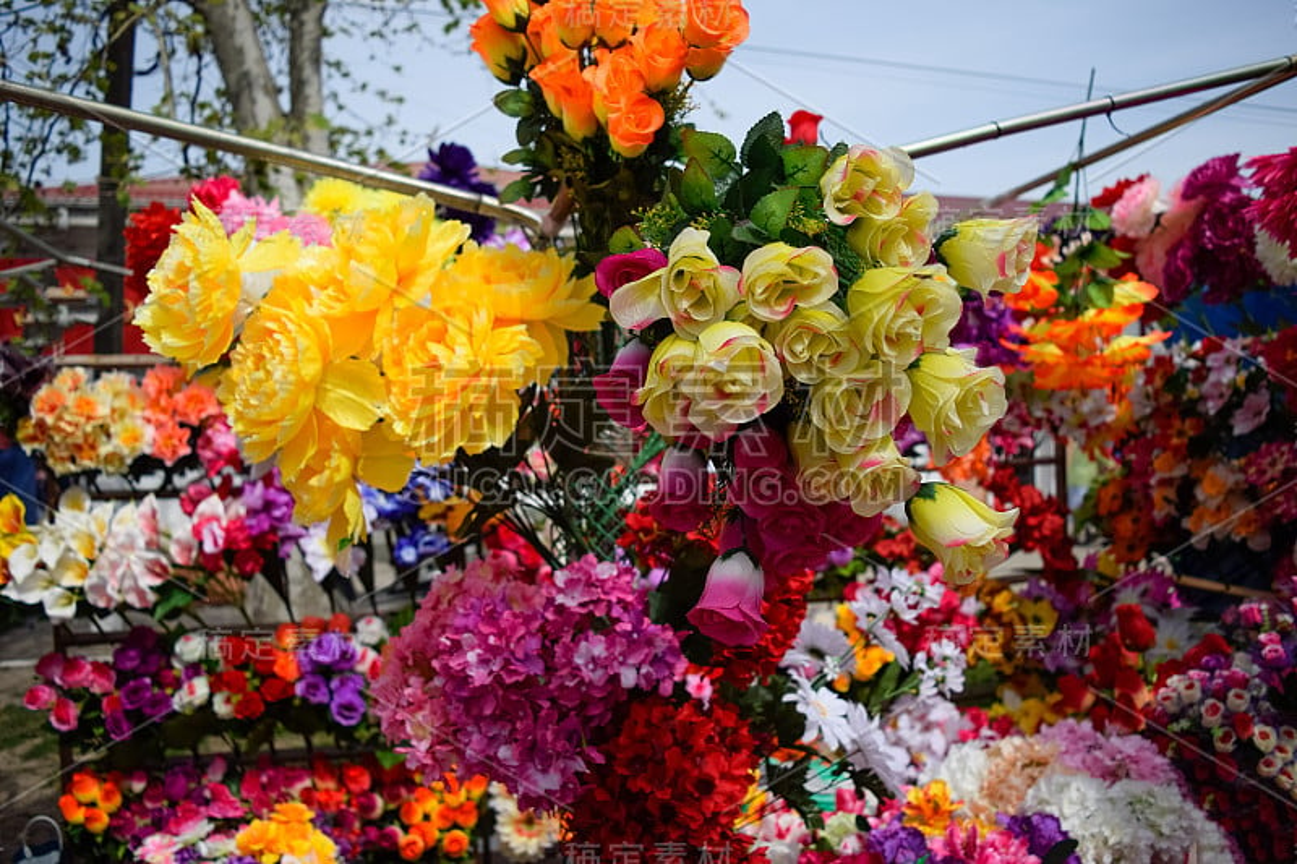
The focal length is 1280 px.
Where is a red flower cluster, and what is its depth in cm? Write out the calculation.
Position in the image: (672, 780)
Endpoints: (569, 827), (754, 739)
Size in the image = √((754 - 569)² + (827 - 739)²) = 205 px
True size ≈ 17.1 cm
Distance = focal length × true size / size in the image = 1280 × 17.1 / 205 = 106.8 cm
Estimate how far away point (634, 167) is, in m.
1.059
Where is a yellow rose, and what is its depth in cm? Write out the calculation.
Position in the image: (206, 287)
Endpoints: (158, 352), (255, 226)
Size in the image = √((255 - 158)² + (352 - 226)²) = 159 px
True size ≈ 12.3 cm
Distance = focal length × true size / size in the image = 1280 × 12.3 / 159 = 99.0 cm
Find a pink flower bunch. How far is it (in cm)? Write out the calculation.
Position in the image: (522, 673)
Endpoints: (383, 722), (665, 628)
Size in the image = √((665 - 383)² + (722 - 628)²) = 297 px
True size ≈ 25.1 cm
Distance = focal length × true size / size in the image = 1280 × 25.1 / 297 = 108.2 cm
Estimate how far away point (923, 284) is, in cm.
79.5
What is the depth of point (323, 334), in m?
0.952
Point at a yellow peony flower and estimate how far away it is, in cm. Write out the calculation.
Position in the image: (524, 295)
Endpoints: (451, 265), (597, 328)
Size in the image = √((597 - 451)² + (328 - 265)²) = 159 px
True size ≈ 12.7 cm
Distance = focal length × true size / size in the image = 1280 × 12.7 / 159 = 102.2 cm
